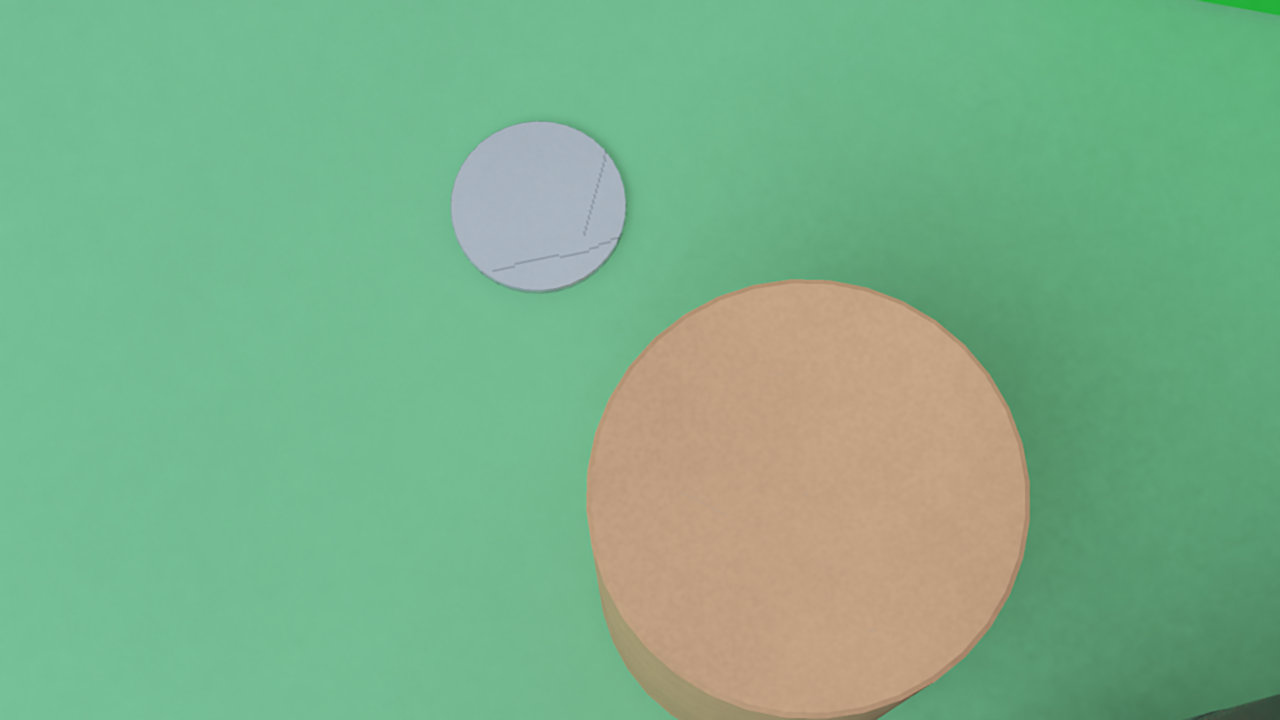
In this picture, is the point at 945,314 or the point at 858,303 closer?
the point at 858,303

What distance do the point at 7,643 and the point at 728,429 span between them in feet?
0.396

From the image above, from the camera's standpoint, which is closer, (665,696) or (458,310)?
(665,696)

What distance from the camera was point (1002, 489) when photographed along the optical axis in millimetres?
269

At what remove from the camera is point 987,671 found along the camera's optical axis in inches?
13.20

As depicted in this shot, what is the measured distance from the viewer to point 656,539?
0.268 m

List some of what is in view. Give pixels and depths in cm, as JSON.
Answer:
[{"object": "coin", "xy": [538, 207], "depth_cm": 34.7}]

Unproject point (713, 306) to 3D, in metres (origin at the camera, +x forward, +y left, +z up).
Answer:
(0.273, -0.008, 0.006)

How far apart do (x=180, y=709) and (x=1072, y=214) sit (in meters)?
0.142

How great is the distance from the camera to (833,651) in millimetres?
266

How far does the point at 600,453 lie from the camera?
0.886ft

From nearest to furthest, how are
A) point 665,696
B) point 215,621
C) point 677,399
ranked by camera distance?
point 677,399 < point 665,696 < point 215,621

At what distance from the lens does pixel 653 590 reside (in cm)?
26.7

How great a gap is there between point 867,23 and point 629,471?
10.9cm

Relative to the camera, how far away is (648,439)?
0.270 meters

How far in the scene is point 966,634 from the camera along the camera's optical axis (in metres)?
0.266

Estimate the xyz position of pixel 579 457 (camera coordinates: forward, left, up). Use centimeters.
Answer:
(34.1, 0.8, -1.4)

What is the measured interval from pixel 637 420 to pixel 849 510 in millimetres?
25
